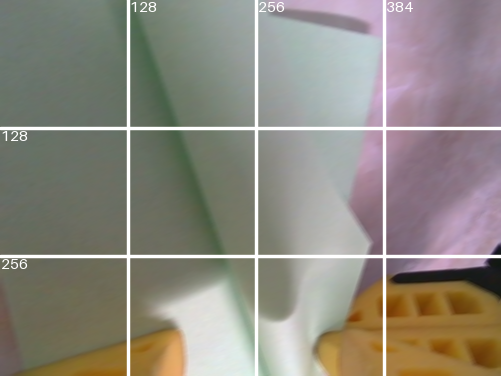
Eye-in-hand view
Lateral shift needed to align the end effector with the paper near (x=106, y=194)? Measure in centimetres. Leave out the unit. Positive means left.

2.9

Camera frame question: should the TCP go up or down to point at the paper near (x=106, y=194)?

up

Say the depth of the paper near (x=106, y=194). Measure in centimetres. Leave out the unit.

6.8

